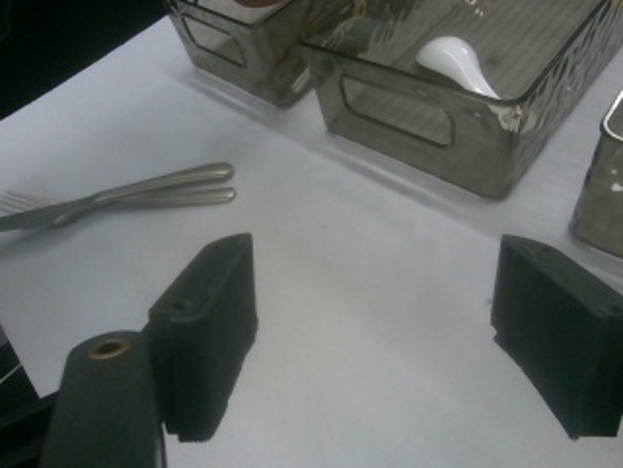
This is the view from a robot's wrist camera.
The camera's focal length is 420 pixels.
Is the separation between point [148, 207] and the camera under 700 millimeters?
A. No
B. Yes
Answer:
B
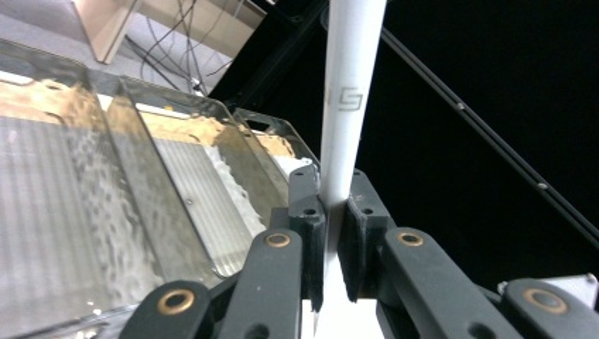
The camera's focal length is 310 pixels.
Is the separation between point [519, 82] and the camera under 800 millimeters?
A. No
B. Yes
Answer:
A
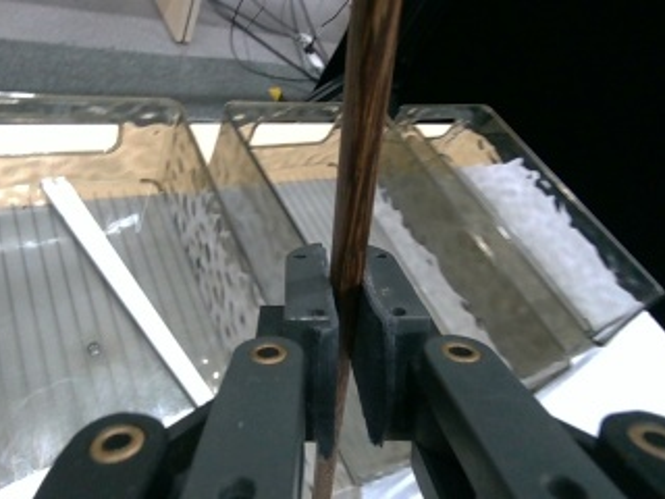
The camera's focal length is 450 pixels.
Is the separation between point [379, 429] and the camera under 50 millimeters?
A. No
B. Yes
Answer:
A
